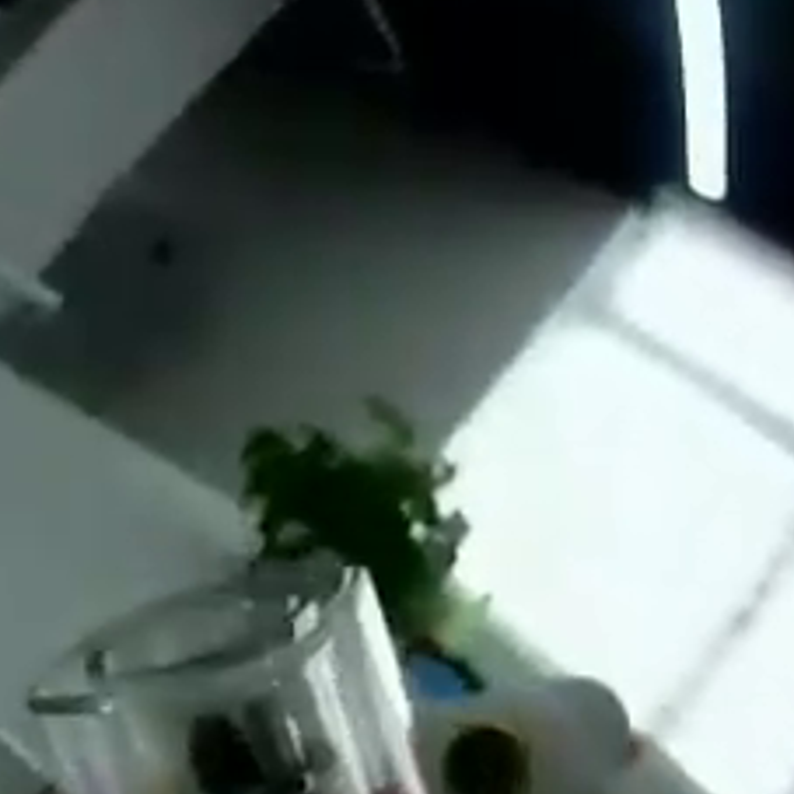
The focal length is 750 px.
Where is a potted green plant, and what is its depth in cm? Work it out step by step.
Location: (320, 494)
Endpoints: (252, 433), (452, 561)
Span in the image = √((452 - 252)² + (561 - 433)²) = 237 px
Actual span ≈ 35.3 cm
Distance = focal length × actual span / span in the image = 750 × 35.3 / 237 = 111.7 cm
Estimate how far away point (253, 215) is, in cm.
327.9
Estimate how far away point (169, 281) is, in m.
3.334
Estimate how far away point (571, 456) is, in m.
2.502
